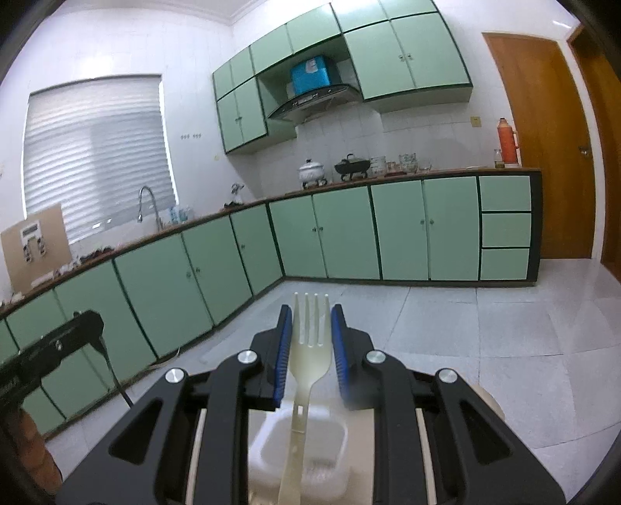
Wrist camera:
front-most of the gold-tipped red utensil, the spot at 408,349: not in the image
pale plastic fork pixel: 311,350
